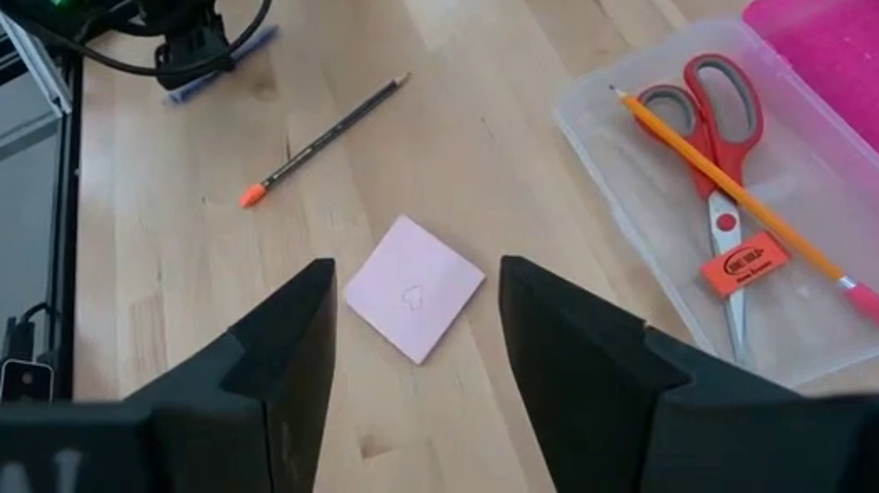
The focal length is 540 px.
(1) Looking from the bottom of the picture upward, is the dark slim pen @ x=257, y=192 seen later than the orange pencil @ x=868, y=300?
Solution: yes
(2) With y measured downward from the top of the image, whose center has the lower y number, the dark slim pen @ x=257, y=192 or the orange pencil @ x=868, y=300?
Solution: the dark slim pen
(3) When the red-handled scissors @ x=727, y=148 is pulled away from the dark slim pen @ x=257, y=192, which side of the red-handled scissors @ x=727, y=148 goes first, right or left?
Solution: right
(4) Which half of the photo could you skip when looking for the orange pencil @ x=868, y=300, right or left?
Solution: left
(5) To fix the centring error on the orange pencil @ x=868, y=300, should the camera be rotated right or left?
Solution: right
(6) If sunlight bounced off a mirror at the dark slim pen @ x=257, y=192 and landed on the red-handled scissors @ x=727, y=148, which way in the frame would the reflected light travel, left or right?
Solution: right
